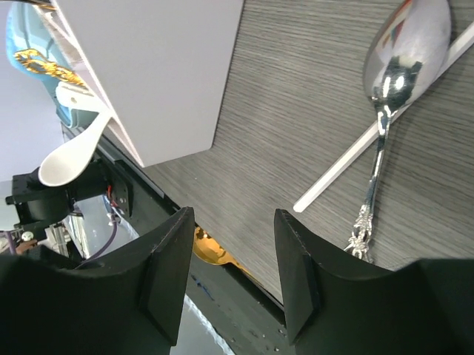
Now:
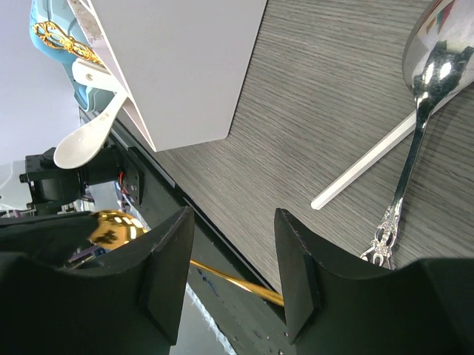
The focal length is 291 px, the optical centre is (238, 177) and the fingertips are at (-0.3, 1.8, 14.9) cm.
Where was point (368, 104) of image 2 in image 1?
[338, 114]
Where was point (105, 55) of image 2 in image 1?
[87, 76]
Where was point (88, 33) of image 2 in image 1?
[70, 57]
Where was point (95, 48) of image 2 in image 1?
[78, 71]
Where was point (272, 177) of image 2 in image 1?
[256, 184]
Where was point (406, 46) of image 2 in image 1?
[366, 62]
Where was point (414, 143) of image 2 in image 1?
[378, 149]
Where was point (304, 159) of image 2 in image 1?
[284, 166]
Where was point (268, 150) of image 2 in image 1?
[251, 159]
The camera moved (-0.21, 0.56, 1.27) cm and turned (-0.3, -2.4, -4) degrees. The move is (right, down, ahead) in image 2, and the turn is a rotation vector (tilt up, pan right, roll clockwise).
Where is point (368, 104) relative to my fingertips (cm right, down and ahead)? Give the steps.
In image 1: (338, 114)
Lens distortion: small
Corrected for the turn = (338, 114) rotated by (0.3, 2.4, 4) degrees = (356, 119)
Shift in y = 119 − 104 = 15 px
Pixels from centre = 119 − 177 = -58 px
Depth = (focal length × move down − pixels from centre × move ahead) / shift = (291 × 0.56 − (-58) × 1.27) / 15 = (162.96 − (-73.66)) / 15 = 236.62 / 15 = 15.8 cm
Right of the camera = (x − centre x) × depth / focal length = (368 − 238) × 15.8 / 291 = 7.1 cm
Down from the camera = (y − centre y) × depth / focal length = (104 − 177) × 15.8 / 291 = -4.0 cm
From the fingertips = (right, down, depth) − fingertips = (7.1, -4.0, 15.8) − (-0.3, 1.8, 14.9) = (7.4, -5.8, 0.9) cm
Between the fingers? no
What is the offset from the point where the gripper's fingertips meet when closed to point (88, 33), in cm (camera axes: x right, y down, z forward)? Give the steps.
In image 1: (70, 57)
Lens distortion: small
Corrected for the turn = (70, 57) rotated by (0.3, 2.4, 4) degrees = (94, 47)
Shift in y = 47 − 33 = 14 px
Pixels from centre = 47 − 177 = -130 px
Depth = (focal length × move down − pixels from centre × move ahead) / shift = (291 × 0.56 − (-130) × 1.27) / 14 = (162.96 − (-165.1)) / 14 = 328.06 / 14 = 23.4 cm
Right of the camera ≈ -12.2 cm
Down from the camera ≈ -11.7 cm
From the fingertips = (right, down, depth) − fingertips = (-12.2, -11.7, 23.4) − (-0.3, 1.8, 14.9) = (-11.9, -13.5, 8.5) cm
Between the fingers? no
